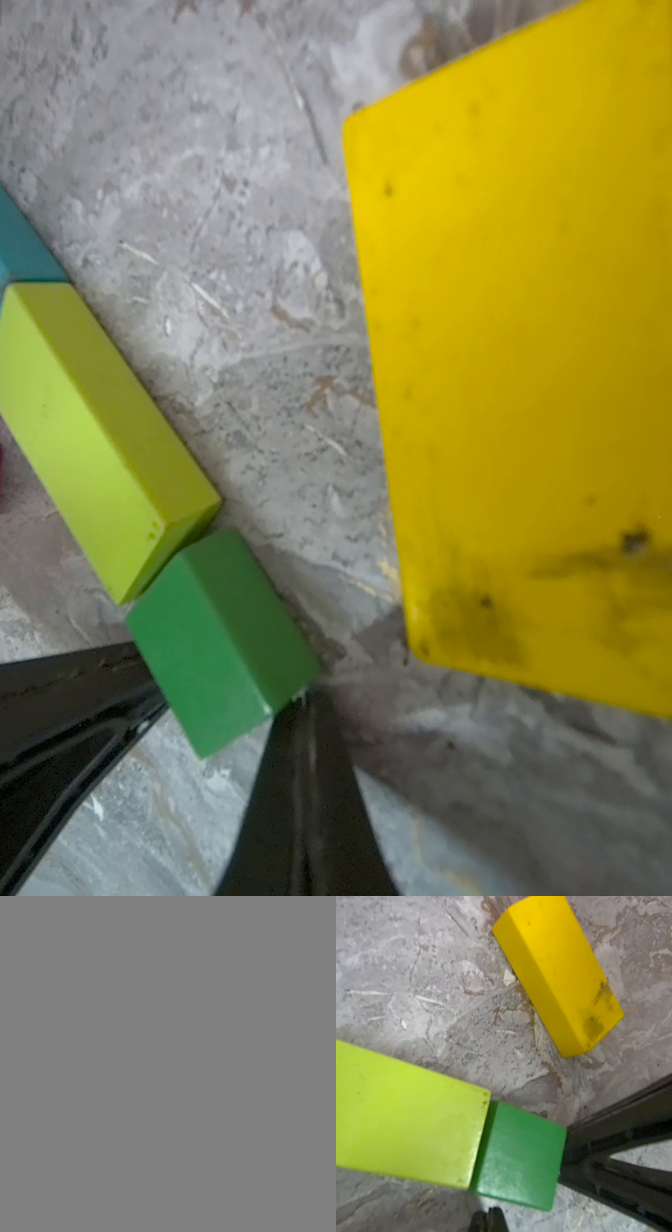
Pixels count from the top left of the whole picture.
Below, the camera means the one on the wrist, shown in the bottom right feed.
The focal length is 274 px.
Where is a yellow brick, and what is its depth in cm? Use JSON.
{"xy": [558, 968], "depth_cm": 10.5}
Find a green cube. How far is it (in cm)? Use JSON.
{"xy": [518, 1158], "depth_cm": 8.9}
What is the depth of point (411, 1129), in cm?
7.6
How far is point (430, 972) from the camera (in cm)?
9.9
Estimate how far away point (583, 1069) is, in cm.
12.5
